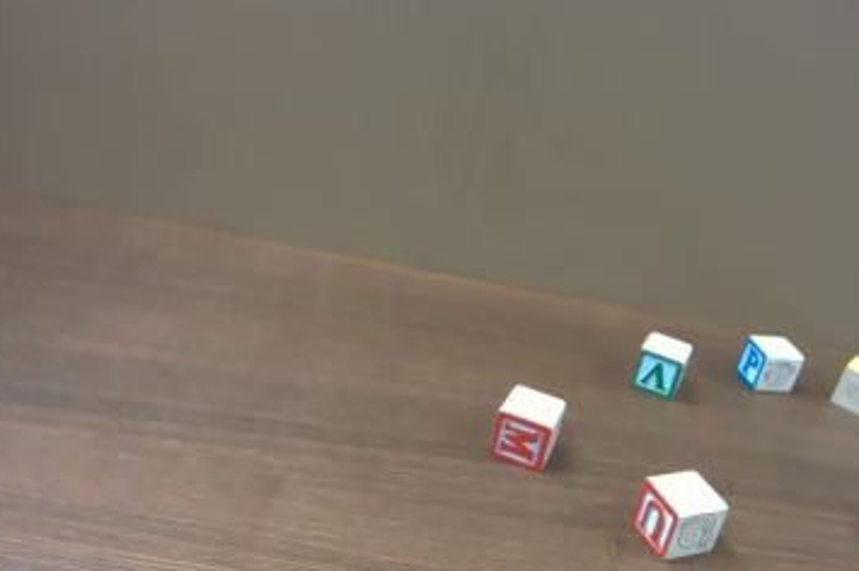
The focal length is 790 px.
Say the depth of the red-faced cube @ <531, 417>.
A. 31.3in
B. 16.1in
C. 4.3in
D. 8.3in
B
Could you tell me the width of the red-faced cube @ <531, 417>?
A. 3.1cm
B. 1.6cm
A
